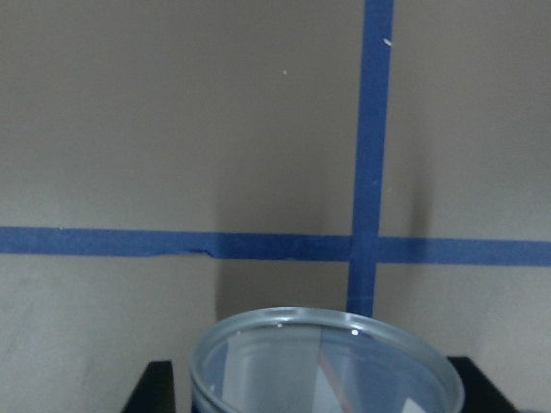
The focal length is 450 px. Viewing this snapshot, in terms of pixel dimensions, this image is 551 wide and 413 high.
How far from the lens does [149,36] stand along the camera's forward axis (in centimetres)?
14.8

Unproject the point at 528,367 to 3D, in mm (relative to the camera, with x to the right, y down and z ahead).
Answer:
(98, 63, 176)

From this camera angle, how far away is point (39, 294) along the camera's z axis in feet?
0.527

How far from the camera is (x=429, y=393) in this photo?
5.89 inches

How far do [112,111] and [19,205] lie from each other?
0.046m

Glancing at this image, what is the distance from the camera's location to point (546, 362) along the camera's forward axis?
0.176m

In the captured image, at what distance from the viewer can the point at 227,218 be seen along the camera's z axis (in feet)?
0.524

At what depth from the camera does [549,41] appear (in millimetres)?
155

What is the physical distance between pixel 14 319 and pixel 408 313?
0.144 m

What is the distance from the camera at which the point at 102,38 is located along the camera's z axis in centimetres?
14.7

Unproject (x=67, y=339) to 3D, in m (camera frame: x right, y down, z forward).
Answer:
(-0.076, 0.049, 0.164)

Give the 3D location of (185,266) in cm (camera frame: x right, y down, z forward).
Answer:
(-3.2, 2.1, 16.2)

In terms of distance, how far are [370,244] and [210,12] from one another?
0.317 feet

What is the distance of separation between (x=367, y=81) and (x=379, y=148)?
23 millimetres

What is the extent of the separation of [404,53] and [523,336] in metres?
0.116

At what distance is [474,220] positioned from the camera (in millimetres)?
164

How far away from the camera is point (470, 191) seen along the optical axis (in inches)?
6.40

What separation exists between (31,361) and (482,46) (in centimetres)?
19.5
